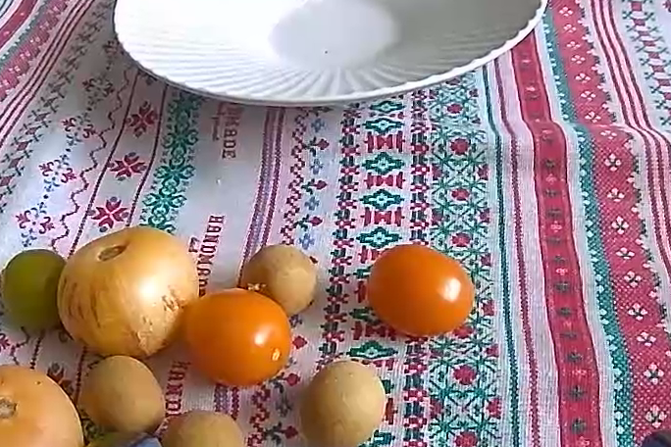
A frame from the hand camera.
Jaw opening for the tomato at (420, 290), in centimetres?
3.5 cm
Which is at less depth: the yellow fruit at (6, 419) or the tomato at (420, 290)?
the yellow fruit
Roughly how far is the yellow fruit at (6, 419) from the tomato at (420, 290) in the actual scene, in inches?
5.3 in
